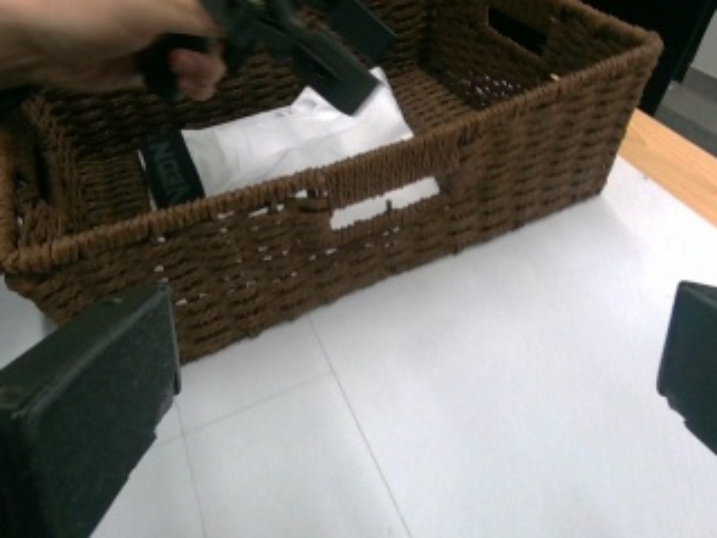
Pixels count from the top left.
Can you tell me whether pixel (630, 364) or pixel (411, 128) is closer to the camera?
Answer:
pixel (630, 364)
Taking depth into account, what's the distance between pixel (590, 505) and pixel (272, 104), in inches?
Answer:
16.7
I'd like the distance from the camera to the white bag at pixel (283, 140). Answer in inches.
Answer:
17.1
